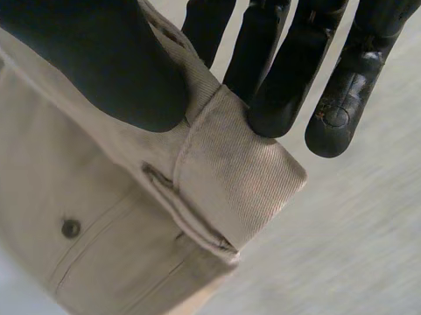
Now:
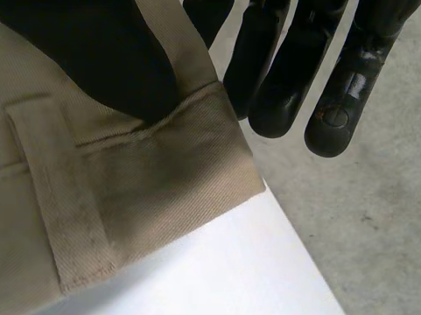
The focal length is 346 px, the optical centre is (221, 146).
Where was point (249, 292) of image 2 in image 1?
out of view
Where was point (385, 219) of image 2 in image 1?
out of view
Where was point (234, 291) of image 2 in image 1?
out of view
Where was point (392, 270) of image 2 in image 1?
out of view
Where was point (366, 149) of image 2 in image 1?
[239, 308]
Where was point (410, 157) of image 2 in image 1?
out of view
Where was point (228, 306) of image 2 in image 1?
out of view
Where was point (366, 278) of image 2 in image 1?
out of view
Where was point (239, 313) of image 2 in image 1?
out of view
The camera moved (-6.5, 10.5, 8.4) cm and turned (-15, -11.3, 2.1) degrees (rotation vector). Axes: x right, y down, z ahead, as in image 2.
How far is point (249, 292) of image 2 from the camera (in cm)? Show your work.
Match in image 1: out of view, so can't triangulate
Depth ~ 33.6 cm
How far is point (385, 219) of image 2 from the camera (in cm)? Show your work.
Match in image 1: out of view, so can't triangulate
Depth ~ 50.9 cm
